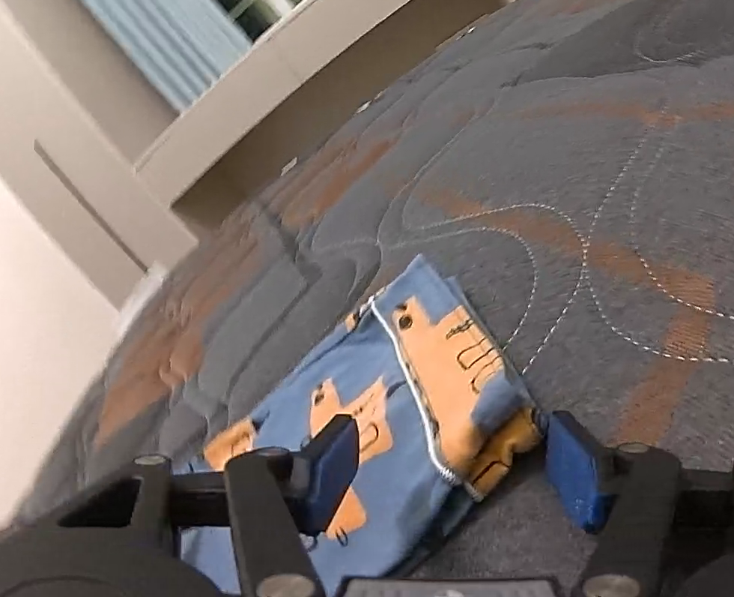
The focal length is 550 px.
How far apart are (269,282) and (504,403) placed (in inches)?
16.71

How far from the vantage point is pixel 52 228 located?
2.051m

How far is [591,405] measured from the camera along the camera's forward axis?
0.469 ft

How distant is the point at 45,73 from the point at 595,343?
220.5 centimetres

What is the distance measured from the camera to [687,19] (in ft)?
1.002

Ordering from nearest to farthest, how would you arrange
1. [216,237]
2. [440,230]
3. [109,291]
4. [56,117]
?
[440,230], [216,237], [56,117], [109,291]

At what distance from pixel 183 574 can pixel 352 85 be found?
2195 mm

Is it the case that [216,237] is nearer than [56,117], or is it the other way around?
[216,237]

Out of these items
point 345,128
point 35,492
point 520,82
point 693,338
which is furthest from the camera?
point 345,128

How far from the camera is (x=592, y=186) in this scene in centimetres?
23.5

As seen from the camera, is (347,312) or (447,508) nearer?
(447,508)

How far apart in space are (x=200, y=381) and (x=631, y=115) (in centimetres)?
39.5

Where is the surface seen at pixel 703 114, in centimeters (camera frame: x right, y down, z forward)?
(14.8, -8.4, 20.6)

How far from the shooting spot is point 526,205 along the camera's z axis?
26.7 centimetres

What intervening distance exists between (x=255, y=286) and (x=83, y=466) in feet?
1.079

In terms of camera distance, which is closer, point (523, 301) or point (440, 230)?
point (523, 301)

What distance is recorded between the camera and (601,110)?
0.293 meters

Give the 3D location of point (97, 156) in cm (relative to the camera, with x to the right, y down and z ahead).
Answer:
(-103.3, -52.2, 187.5)

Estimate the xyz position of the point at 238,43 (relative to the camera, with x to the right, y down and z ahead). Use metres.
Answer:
(-0.550, -1.020, 2.050)

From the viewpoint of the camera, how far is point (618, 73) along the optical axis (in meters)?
0.317

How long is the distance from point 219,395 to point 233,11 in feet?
7.420

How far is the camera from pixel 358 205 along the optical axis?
52.0cm

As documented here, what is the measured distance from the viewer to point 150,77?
2143 mm
